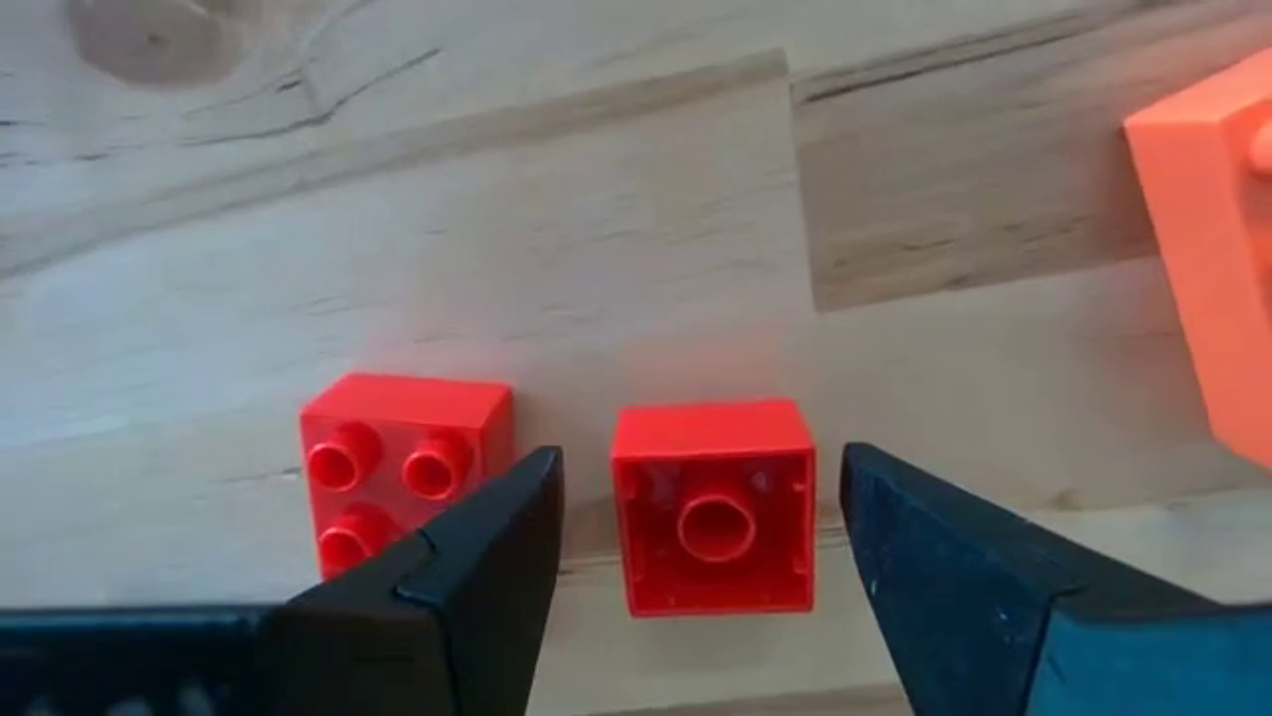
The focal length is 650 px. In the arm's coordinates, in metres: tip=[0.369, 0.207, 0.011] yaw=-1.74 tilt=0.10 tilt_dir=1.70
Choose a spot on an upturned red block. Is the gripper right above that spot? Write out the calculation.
Upturned red block: at (710, 504)
Spot straight below the gripper: (710, 470)
Gap right in the image ≈ 0.001 m
Gap up in the image ≈ -0.003 m
Image right, in the arm's axes = (cos(yaw), sin(yaw)) = (cos(-1.74), sin(-1.74)) = (-0.168, -0.986)
Image up, in the arm's axes = (-sin(yaw), cos(yaw)) = (0.986, -0.168)
Move = gap right × image right + gap up × image up = 0.001 × (-0.168, -0.986) + (-0.003) × (0.986, -0.168) = (-0.003, 0.000) m
Goal = tip + move = (0.369, 0.207) + (-0.003, 0.000) = (0.366, 0.207) m
Length of the move = √((-0.003)² + 0.000²) = 0.003 m
Lined up (within 0.02 m)? 0.003 < 0.02, so yes
